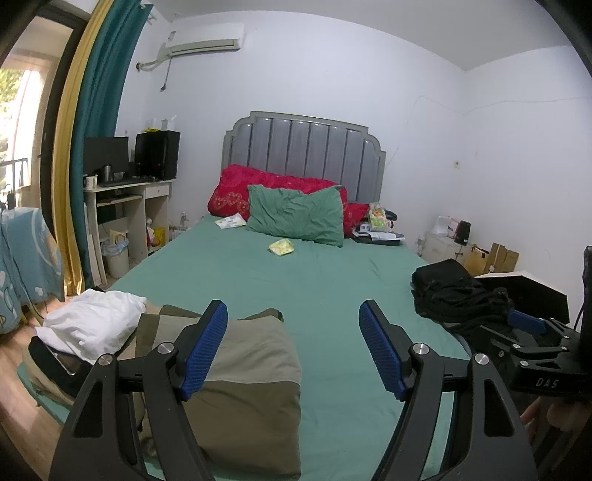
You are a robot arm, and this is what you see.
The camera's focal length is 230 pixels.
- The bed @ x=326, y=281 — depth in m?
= 0.90
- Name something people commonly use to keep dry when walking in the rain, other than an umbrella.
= A raincoat
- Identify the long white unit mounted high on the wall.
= It is an air conditioner.
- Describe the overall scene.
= This is a bedroom with white walls and a large bed covered in a green sheet, with clothes and other items lying on it. A desk with a monitor stands to the left near teal and yellow curtains, and boxes and other belongings are piled on the right. Black gripper jaws with blue pads reach in from the bottom of the view.
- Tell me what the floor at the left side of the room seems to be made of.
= It seems to be made of wood or a wood-look laminate.
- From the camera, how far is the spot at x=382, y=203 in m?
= 2.10
